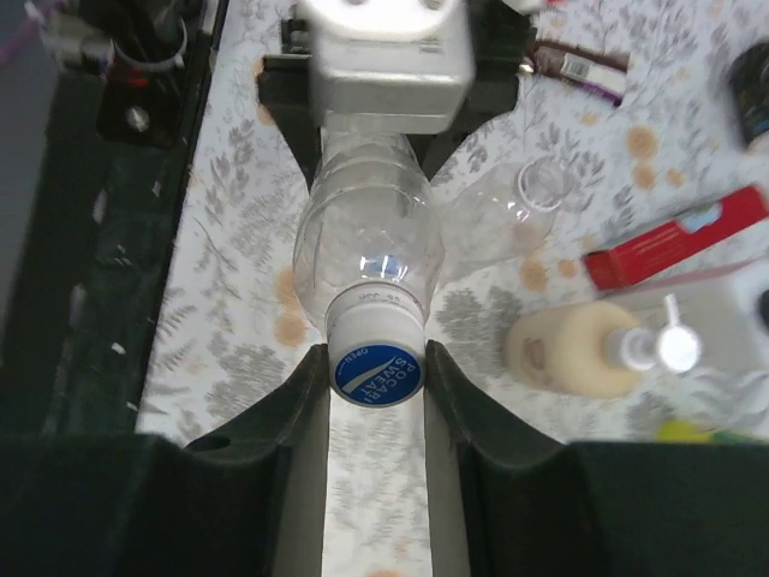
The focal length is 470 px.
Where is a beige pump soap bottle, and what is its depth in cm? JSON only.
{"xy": [591, 349], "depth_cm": 34.7}
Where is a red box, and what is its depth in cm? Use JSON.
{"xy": [653, 249], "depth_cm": 45.3}
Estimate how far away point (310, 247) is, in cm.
17.3
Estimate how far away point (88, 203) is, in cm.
42.4
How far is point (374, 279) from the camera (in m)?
0.152
